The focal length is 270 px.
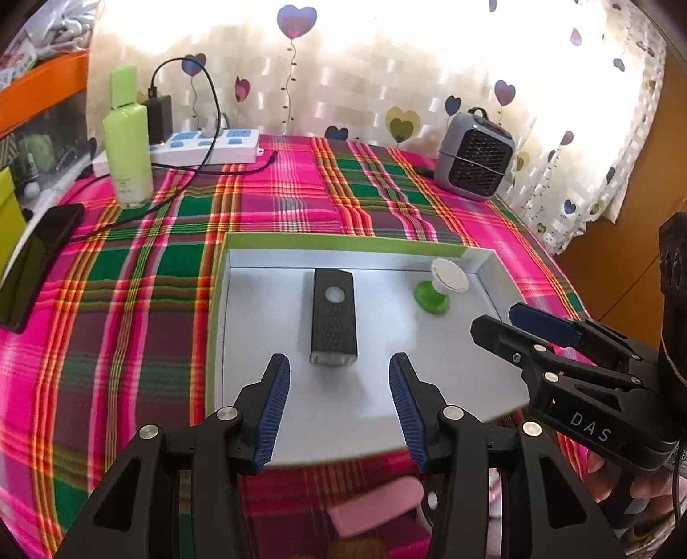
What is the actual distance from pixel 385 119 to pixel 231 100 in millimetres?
288

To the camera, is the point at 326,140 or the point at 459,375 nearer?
the point at 459,375

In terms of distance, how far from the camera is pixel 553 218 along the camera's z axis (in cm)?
70.0

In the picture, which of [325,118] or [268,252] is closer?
[268,252]

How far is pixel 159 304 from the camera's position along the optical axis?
16.3 centimetres

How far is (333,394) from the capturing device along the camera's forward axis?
0.504ft

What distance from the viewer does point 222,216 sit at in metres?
0.24

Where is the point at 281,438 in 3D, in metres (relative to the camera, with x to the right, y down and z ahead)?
(-0.034, 0.086, 0.129)

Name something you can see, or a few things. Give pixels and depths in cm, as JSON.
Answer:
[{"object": "plaid cloth", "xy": [130, 299], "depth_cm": 15.8}, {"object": "tray", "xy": [339, 244], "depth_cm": 20.2}]

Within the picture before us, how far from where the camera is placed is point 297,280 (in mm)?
204

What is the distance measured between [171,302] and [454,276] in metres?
0.21

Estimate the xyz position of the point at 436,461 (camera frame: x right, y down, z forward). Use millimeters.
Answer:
(25, 48, 59)

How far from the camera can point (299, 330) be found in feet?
0.58

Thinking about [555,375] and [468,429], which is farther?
[555,375]

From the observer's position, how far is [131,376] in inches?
4.93

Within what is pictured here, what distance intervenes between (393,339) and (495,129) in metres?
0.35

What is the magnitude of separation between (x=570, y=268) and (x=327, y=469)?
108.4 cm

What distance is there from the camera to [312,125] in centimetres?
42.9
